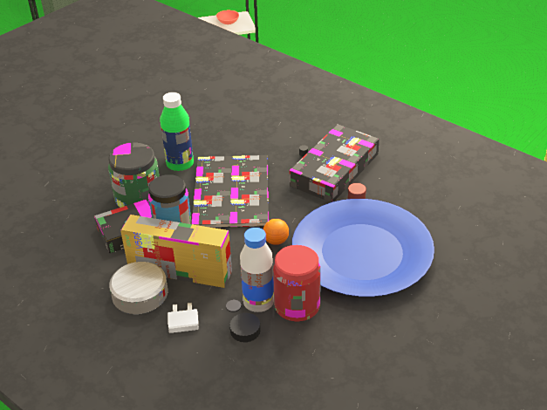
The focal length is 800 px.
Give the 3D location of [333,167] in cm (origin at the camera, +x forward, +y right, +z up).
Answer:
(141.8, 10.7, 6.7)

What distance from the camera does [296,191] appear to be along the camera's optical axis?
142.7cm

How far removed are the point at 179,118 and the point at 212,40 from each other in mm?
491

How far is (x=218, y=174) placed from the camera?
145.5cm

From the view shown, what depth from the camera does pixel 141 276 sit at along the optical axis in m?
1.226

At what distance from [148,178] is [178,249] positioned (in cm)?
18.9

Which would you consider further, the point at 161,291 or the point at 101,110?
the point at 101,110

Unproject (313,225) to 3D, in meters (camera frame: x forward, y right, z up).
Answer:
(1.336, 0.067, -0.034)

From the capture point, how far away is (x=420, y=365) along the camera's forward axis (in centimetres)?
112.5

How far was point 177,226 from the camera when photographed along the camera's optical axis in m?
1.230

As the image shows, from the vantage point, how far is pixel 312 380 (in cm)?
111.1

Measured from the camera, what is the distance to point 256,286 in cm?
117.5

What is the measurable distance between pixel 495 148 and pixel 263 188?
1.494ft

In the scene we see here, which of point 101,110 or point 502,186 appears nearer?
point 502,186

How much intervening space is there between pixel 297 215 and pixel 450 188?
28.2cm

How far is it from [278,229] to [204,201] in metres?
0.170

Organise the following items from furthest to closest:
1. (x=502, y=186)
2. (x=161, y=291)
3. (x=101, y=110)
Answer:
1. (x=101, y=110)
2. (x=502, y=186)
3. (x=161, y=291)

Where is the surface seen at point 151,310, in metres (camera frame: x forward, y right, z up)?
(1.212, -0.184, -0.158)

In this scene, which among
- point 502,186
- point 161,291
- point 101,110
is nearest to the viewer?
point 161,291

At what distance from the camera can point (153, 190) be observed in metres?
1.238

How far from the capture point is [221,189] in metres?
1.421

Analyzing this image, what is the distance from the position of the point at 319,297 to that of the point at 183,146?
1.390ft
